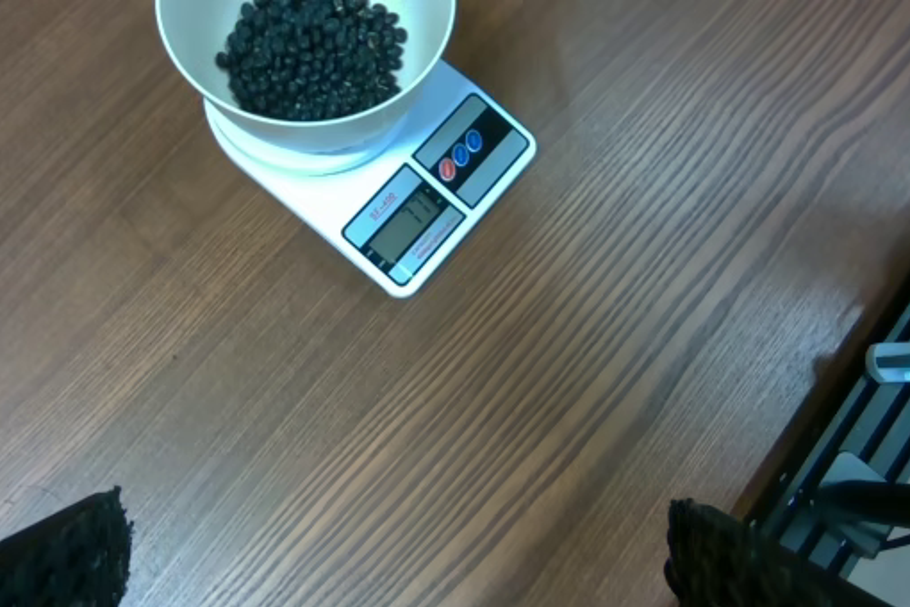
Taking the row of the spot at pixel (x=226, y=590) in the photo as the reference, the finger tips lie above it.
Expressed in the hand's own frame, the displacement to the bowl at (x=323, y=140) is 4.9 centimeters to the left, 2.1 centimeters up and 26.9 centimeters forward.
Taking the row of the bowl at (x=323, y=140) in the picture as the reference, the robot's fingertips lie below it.
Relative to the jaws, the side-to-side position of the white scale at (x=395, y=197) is 1.0 centimeters to the left.
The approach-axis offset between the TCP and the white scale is 31.1 centimeters.
